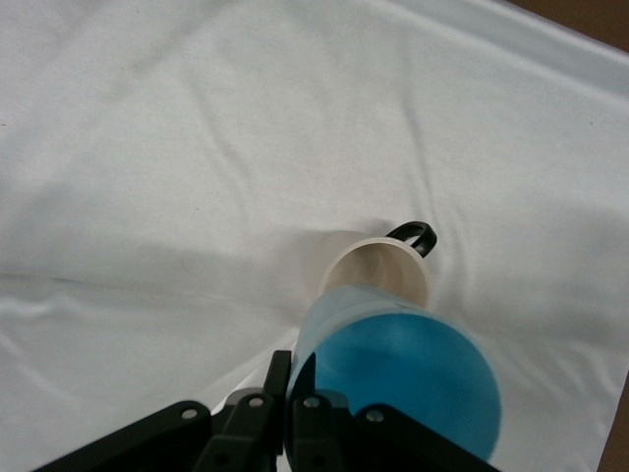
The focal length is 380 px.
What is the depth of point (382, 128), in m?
0.367
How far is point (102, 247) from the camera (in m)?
0.330
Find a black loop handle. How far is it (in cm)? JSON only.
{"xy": [420, 230], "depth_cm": 33.2}
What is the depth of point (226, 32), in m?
0.328
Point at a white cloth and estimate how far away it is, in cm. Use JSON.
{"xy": [187, 142], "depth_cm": 33.3}
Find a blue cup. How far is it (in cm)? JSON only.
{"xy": [383, 349], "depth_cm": 20.4}
